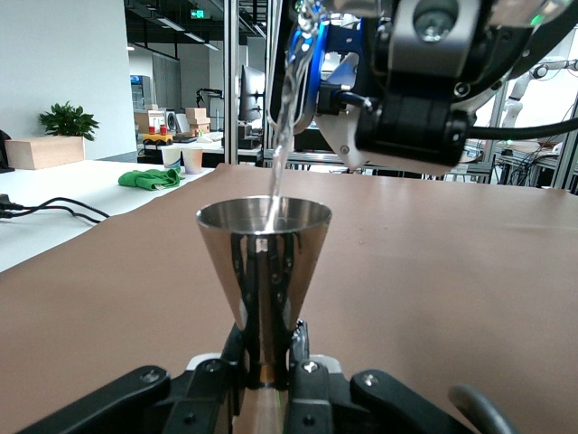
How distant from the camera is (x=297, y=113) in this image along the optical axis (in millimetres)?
202

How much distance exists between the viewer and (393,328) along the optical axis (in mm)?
374

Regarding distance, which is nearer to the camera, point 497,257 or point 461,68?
point 461,68

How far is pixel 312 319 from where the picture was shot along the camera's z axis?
384 millimetres

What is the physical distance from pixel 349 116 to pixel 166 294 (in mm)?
312

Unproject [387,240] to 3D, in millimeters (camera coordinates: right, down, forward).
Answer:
(175, 35, 636)

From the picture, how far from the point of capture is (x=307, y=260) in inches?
4.16

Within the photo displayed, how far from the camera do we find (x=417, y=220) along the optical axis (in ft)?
2.51

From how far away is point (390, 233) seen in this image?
0.67 m

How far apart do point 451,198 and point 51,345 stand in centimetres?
96.3

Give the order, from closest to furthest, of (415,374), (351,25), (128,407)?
(128,407) < (351,25) < (415,374)

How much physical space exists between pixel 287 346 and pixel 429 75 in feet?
0.44

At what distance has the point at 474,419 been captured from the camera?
15.0 centimetres

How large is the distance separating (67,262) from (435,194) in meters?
0.91

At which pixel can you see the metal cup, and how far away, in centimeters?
[264,262], 9.9 centimeters

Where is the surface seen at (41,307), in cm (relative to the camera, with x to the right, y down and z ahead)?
(-27.4, 9.5, 37.9)

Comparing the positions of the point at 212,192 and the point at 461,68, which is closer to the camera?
the point at 461,68

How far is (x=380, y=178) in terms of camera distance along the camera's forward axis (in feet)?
4.03
